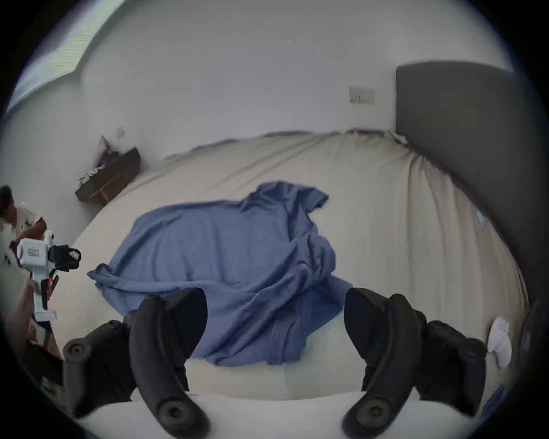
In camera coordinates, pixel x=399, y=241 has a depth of 10.2 inches.
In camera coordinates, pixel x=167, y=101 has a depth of 34.9 inches.
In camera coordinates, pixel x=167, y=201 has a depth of 21.1 inches.
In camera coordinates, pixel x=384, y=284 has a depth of 8.1 inches.
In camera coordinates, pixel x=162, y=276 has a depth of 10.9 inches.
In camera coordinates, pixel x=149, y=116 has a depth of 37.9 inches.
